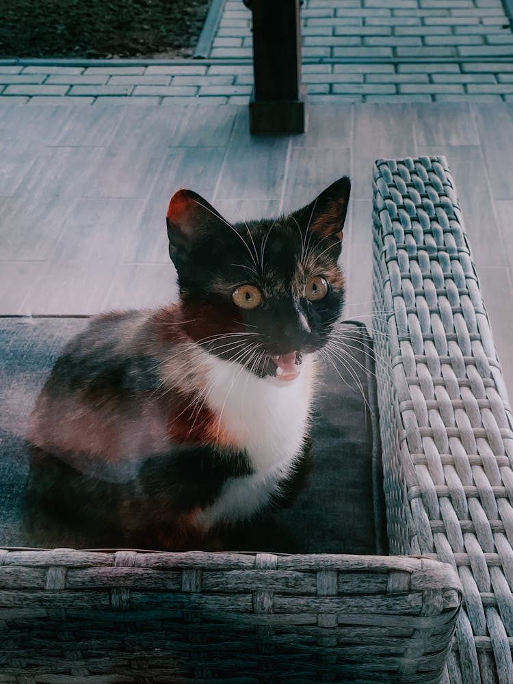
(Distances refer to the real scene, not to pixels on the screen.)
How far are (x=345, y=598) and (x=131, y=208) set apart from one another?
83 centimetres

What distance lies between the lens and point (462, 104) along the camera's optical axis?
77.4 inches

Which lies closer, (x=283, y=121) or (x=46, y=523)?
(x=46, y=523)

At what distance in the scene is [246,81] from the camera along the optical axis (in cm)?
233

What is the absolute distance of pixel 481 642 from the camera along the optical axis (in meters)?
0.71

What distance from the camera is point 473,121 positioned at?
6.27 feet

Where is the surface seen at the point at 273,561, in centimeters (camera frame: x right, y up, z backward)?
(2, -20, -60)

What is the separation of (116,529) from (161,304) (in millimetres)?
268

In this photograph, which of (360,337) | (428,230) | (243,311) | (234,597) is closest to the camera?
(234,597)

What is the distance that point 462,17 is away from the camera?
2480 millimetres

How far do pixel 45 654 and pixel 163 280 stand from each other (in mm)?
424

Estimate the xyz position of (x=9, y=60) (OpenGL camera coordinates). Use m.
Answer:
(-0.58, 0.66, -1.59)

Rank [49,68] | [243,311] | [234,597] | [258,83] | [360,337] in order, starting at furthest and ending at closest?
[258,83] → [49,68] → [360,337] → [243,311] → [234,597]

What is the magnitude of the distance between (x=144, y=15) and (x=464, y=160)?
2.94 ft

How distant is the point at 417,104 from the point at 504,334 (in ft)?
2.55

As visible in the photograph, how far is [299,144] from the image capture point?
176cm

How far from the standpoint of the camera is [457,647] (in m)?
0.71

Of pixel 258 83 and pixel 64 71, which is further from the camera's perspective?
pixel 258 83

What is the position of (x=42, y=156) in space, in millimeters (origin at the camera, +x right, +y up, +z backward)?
(-480, 414, -1507)

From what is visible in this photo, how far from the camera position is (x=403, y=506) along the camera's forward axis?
83 cm

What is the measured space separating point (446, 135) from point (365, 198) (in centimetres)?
61

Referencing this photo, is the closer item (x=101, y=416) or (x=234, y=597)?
(x=234, y=597)

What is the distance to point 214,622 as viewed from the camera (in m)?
0.61
